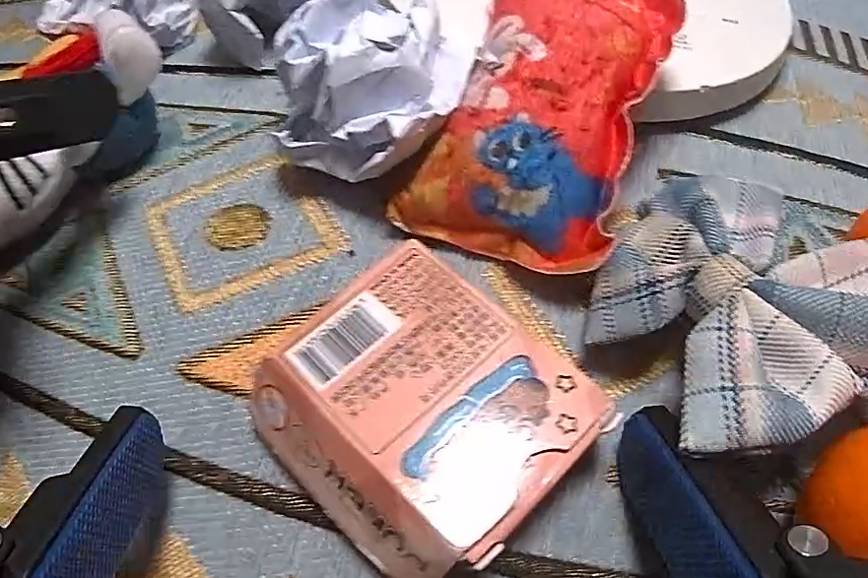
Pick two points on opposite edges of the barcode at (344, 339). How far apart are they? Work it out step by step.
Physical size ≈ 2.0 cm
Opposite edges: (305, 372), (385, 306)
Apparent size = √((385 − 305)² + (372 − 306)²) = 104 px
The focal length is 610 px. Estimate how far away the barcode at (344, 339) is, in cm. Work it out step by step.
Distance = focal length × physical size / apparent size = 610 × 2.0 / 104 = 11.7 cm
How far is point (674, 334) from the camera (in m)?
0.13
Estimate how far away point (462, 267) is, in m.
0.15
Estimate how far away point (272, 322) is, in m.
0.14
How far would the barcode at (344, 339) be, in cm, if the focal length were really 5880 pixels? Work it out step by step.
Distance = focal length × physical size / apparent size = 5880 × 2.0 / 104 = 113.1 cm
